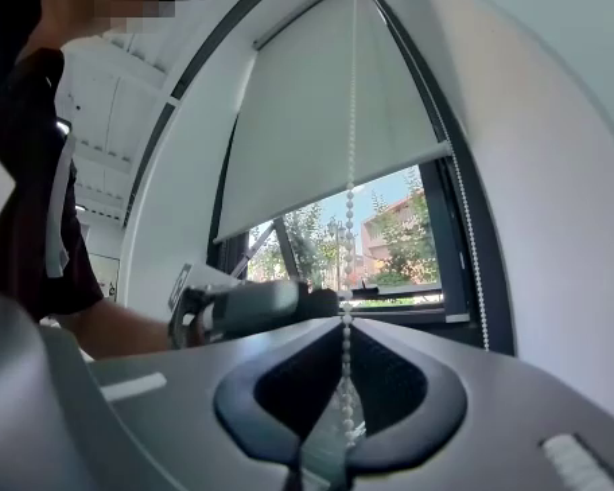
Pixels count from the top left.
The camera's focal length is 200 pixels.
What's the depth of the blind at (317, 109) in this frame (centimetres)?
Approx. 45.4 centimetres.
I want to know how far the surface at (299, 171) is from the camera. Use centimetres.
Approx. 45.6 centimetres.
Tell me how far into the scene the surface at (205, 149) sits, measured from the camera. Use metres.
Approx. 0.692 metres.
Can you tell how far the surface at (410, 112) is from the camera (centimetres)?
Approx. 28.7 centimetres.
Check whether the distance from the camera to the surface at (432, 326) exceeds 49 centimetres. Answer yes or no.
No.
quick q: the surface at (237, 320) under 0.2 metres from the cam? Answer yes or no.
Yes.
